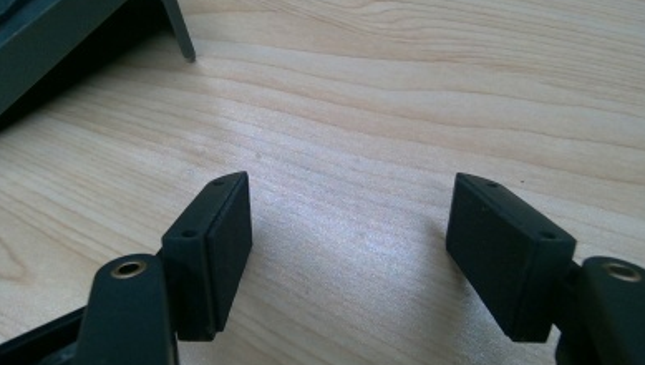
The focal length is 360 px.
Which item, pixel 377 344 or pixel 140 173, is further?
pixel 140 173

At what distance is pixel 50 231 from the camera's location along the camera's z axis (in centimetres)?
10.6

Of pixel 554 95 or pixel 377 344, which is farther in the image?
pixel 554 95

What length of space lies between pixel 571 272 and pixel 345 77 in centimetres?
10.0

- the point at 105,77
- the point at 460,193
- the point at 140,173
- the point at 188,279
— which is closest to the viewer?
the point at 188,279

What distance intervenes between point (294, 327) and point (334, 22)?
0.403ft

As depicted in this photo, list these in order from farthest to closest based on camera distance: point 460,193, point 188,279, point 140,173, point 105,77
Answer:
point 105,77 → point 140,173 → point 460,193 → point 188,279

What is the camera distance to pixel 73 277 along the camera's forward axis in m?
0.100

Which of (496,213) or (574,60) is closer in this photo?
(496,213)

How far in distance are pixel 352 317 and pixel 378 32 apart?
115mm

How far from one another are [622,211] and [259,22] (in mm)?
149

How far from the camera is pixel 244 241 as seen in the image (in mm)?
86

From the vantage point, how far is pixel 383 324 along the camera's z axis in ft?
0.308

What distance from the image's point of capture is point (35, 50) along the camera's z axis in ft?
0.352

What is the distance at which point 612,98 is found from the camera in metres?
0.134

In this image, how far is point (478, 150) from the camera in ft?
0.399

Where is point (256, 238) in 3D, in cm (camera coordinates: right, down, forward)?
(-1.9, 1.6, 10.6)

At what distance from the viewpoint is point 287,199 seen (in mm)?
112

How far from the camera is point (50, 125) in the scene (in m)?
0.126

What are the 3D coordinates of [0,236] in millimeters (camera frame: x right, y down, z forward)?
(-95, 16, 106)

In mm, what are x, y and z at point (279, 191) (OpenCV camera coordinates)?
(-14, 3, 113)

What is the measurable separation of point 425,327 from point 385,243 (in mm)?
25

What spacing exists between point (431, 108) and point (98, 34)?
0.139m
